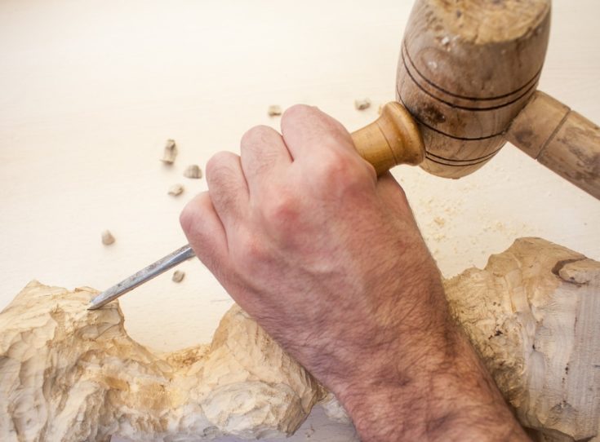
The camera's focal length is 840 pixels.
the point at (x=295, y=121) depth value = 16.5 inches.
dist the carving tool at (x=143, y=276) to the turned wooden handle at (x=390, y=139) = 6.1 inches.
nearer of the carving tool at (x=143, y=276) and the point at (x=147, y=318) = The carving tool at (x=143, y=276).
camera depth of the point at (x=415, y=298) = 16.4 inches.
